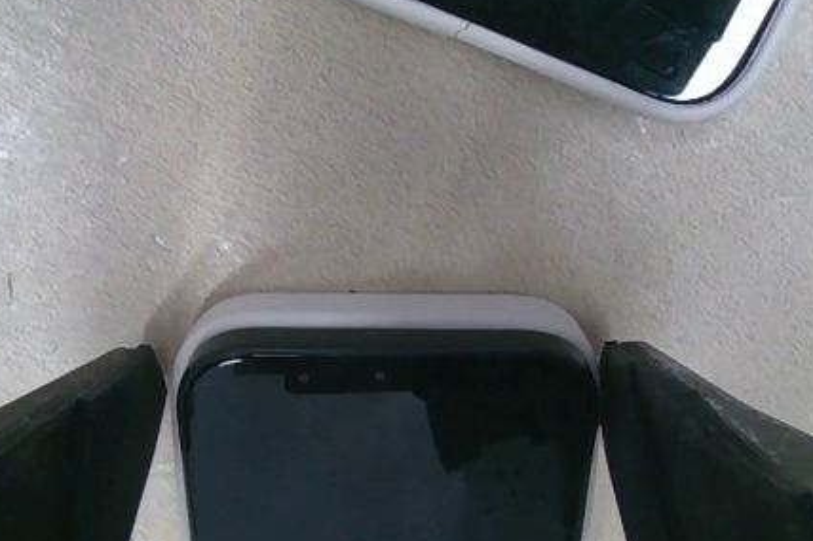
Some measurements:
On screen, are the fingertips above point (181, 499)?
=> Yes.
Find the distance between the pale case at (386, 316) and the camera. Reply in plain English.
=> About 5.6 in from the camera.
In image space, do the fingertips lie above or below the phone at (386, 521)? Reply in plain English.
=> In the image, the fingertips are above the phone at (386, 521).
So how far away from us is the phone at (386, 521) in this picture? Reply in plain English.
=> It's about 5.8 in away.
